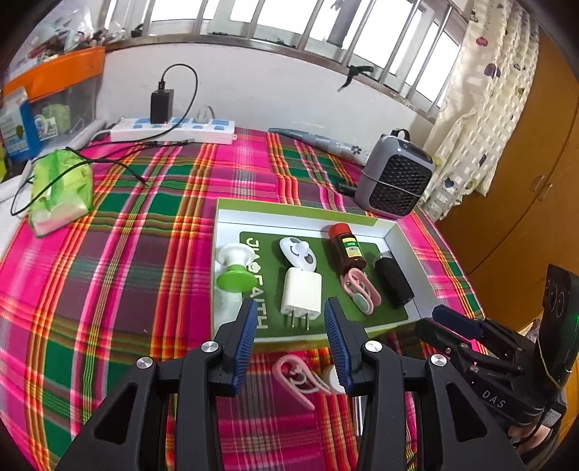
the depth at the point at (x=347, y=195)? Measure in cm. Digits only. 36.5
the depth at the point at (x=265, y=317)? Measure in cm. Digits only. 18.2
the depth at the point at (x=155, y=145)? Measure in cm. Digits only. 31.6
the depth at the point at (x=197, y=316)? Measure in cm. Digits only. 16.5
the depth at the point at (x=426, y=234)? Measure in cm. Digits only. 37.6
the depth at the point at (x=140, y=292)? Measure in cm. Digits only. 16.0
